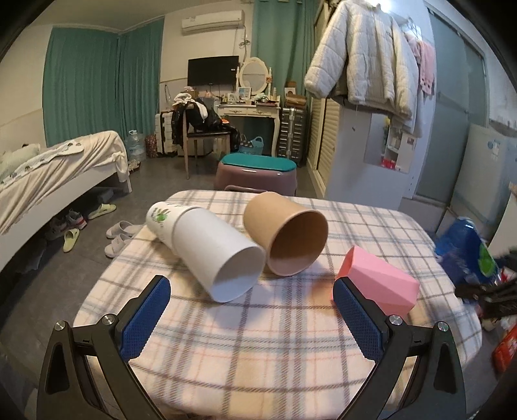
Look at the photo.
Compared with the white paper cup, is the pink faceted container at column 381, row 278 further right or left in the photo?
right
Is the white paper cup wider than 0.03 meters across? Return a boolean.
true
